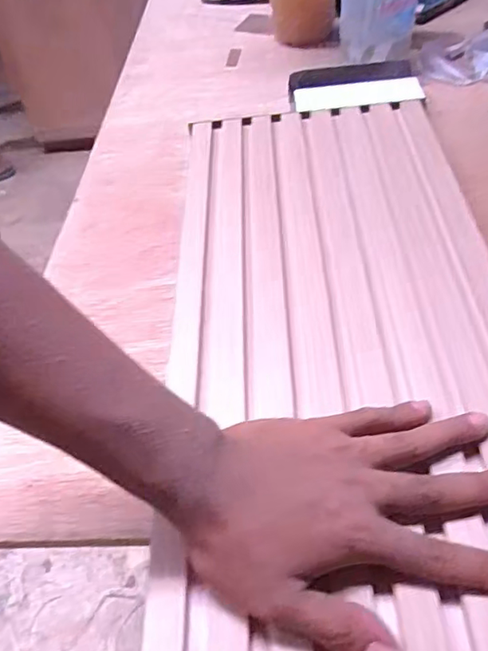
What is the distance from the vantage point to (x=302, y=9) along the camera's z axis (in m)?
0.842

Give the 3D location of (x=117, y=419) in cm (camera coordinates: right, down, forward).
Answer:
(-5.8, 4.3, 26.7)

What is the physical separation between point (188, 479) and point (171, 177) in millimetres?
404

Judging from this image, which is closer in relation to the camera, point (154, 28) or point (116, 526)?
point (116, 526)

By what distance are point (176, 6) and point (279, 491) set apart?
89.2 cm

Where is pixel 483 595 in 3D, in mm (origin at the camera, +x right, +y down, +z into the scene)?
(119, 134, 283)

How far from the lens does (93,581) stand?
116.8 centimetres

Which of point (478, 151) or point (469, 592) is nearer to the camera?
point (469, 592)

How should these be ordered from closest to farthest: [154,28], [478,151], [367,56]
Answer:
[478,151] → [367,56] → [154,28]

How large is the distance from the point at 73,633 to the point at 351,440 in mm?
1027

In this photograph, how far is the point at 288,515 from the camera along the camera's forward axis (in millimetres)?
280

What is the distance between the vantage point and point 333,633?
0.858 ft

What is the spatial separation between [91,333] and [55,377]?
3.3 centimetres

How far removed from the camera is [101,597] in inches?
45.28

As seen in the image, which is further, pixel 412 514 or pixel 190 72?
pixel 190 72

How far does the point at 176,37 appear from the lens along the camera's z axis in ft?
2.789

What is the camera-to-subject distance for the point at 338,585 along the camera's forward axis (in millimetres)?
286

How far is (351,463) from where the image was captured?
30.7 centimetres

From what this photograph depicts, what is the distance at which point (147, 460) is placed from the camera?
0.891 feet

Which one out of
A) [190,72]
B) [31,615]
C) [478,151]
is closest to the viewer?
[478,151]

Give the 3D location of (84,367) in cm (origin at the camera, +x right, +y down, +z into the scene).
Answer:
(-7.3, 1.9, 26.7)

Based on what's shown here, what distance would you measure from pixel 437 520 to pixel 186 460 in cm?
13.9

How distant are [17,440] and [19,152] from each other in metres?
2.093
